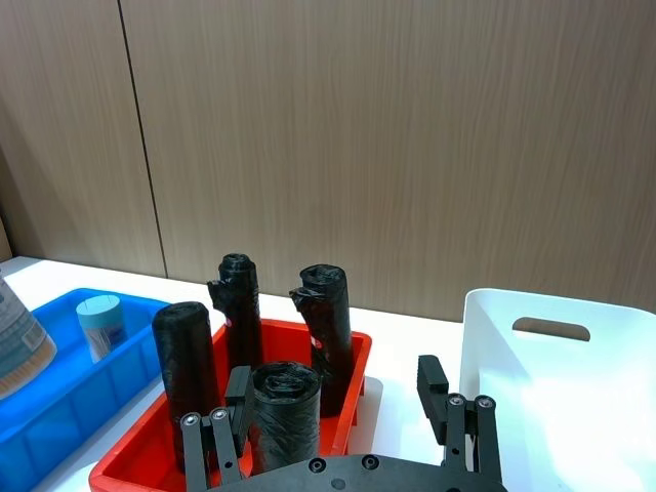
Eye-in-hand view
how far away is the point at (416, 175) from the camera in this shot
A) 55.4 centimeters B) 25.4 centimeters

A) 55.4 centimeters

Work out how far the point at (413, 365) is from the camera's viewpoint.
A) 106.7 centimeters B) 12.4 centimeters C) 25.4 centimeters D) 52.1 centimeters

D) 52.1 centimeters

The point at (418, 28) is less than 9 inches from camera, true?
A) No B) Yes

A) No

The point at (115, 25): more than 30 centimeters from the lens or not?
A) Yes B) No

A) Yes

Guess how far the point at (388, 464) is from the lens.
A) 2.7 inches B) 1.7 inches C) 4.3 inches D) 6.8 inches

C) 4.3 inches

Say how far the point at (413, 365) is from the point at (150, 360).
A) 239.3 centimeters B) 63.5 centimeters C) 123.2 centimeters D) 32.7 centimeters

D) 32.7 centimeters

